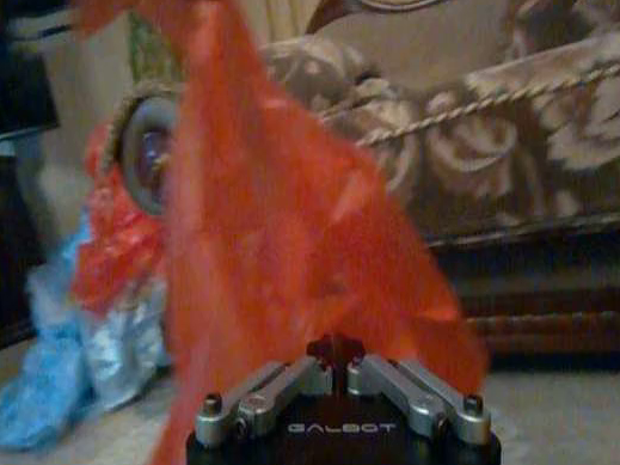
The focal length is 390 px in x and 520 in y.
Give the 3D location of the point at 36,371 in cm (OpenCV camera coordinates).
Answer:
(-77.4, 29.4, 109.1)

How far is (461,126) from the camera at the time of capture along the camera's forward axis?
64.4cm

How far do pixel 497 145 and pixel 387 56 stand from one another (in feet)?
3.157

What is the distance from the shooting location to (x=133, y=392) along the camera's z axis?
107.9 centimetres

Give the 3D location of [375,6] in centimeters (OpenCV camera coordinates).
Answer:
(27.0, -69.8, 158.2)

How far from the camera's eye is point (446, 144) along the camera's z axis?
25.80 inches

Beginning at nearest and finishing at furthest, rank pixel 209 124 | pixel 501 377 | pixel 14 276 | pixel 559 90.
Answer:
pixel 209 124 → pixel 559 90 → pixel 501 377 → pixel 14 276

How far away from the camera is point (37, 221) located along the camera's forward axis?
2.090 metres

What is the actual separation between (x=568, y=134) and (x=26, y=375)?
4.503 feet

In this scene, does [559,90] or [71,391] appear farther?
[71,391]

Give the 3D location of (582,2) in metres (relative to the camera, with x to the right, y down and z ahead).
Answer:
(0.732, -0.463, 1.028)

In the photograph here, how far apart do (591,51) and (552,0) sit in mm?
599

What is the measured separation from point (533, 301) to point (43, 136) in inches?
92.43

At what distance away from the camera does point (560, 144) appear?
586mm

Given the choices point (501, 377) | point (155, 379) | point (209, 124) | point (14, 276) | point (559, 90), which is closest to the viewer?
point (209, 124)

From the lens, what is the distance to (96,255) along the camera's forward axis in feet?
3.690

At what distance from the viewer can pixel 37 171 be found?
207.9 cm

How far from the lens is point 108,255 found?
3.680 feet

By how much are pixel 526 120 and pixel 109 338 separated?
1078 mm

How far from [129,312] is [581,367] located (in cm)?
111.1

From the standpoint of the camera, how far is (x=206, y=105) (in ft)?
0.690

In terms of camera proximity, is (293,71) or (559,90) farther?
(293,71)

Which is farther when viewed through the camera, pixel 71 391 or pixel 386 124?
pixel 71 391
